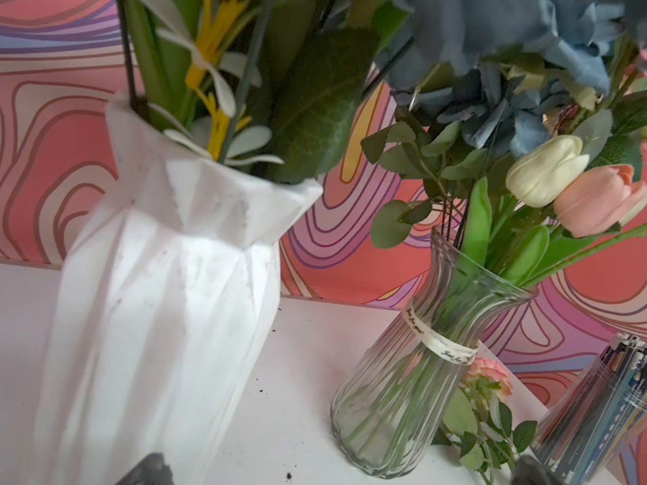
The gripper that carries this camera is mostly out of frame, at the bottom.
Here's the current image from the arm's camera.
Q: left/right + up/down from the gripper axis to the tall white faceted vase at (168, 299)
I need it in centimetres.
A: It's 5.1 centimetres to the left and 2.8 centimetres up.
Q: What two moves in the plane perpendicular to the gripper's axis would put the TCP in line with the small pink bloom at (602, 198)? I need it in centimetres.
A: To line the gripper up with the small pink bloom at (602, 198) in its own frame, it should move 15.4 centimetres to the right and 2.4 centimetres up.
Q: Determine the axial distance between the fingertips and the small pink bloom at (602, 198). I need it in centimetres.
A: About 14.4 centimetres along the axis.
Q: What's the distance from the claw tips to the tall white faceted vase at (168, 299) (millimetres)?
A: My estimate: 68 millimetres.
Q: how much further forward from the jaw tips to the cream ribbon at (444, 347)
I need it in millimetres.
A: 182 millimetres ahead.
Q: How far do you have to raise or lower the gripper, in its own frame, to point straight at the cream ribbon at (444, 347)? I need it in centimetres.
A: The TCP, moving up or down in the end effector's frame to center on the cream ribbon at (444, 347), needs to go 10.7 centimetres down.
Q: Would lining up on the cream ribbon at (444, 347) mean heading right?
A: Yes
